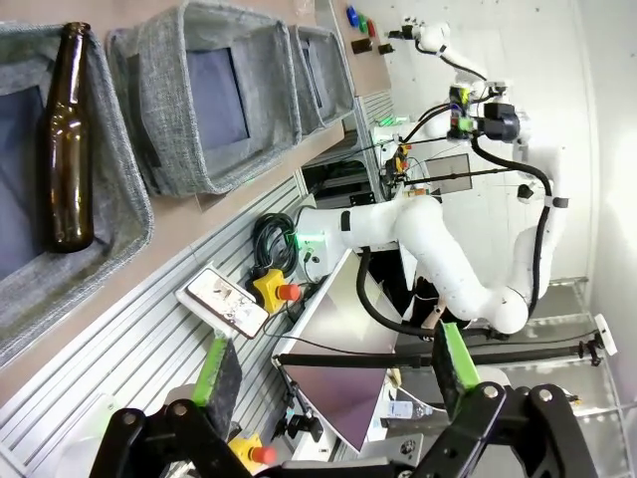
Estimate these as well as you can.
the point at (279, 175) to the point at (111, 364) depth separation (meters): 0.24
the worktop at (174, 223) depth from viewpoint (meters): 0.43
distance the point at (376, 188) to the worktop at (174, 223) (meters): 1.65
